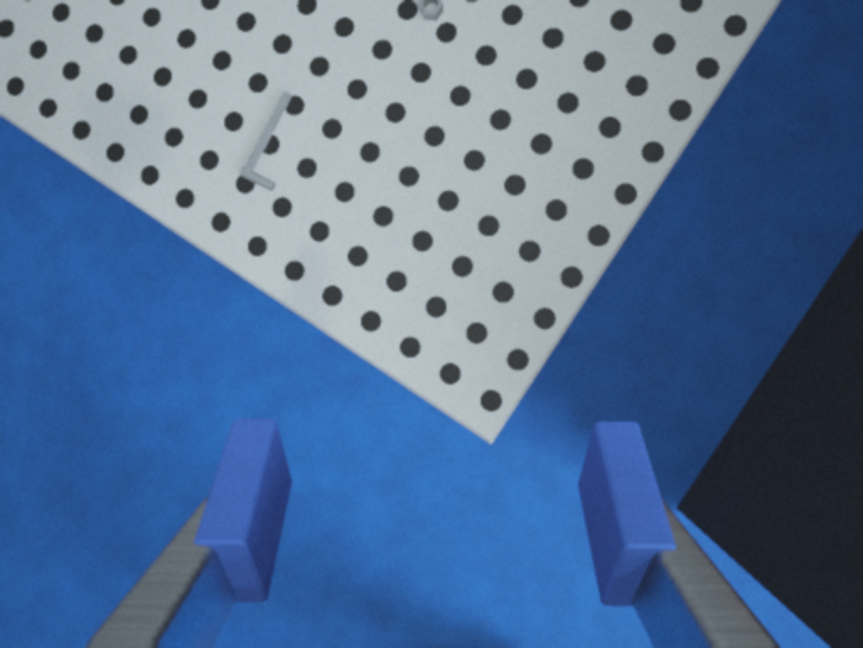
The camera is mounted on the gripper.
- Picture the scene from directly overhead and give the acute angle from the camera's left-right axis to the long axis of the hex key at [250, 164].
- Around 62 deg
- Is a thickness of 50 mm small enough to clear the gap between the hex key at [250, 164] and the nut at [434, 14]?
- Yes
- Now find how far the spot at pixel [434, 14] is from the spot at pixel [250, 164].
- Around 142 mm
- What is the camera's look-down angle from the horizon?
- Around 83 deg
